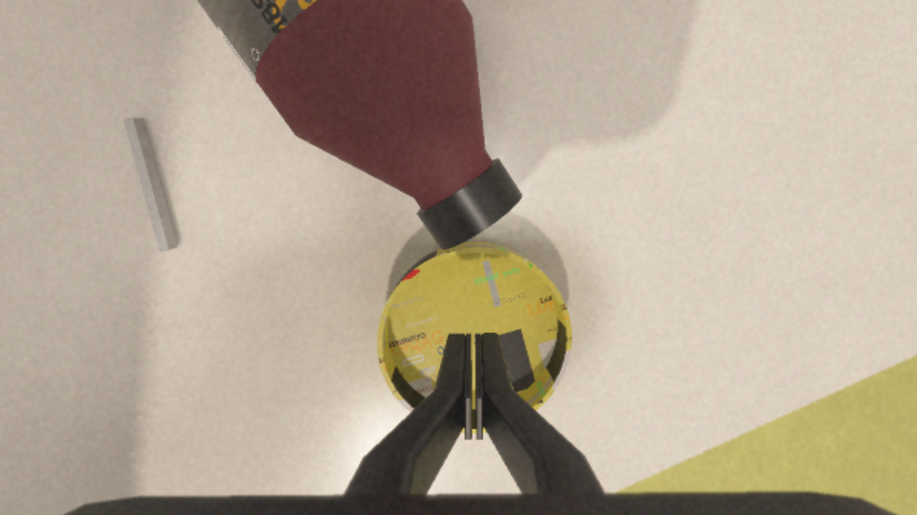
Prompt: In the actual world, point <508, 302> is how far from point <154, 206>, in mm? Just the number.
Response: 129

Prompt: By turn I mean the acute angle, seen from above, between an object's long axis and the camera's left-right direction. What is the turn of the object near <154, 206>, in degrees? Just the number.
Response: 80

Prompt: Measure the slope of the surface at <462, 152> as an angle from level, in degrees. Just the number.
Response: 37

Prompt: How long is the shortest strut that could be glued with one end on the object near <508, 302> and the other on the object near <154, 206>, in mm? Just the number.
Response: 76

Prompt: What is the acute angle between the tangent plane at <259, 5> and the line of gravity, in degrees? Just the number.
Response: 62

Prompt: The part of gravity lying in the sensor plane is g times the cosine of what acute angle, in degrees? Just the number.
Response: 76

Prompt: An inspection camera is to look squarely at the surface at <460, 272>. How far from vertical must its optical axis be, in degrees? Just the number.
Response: 0

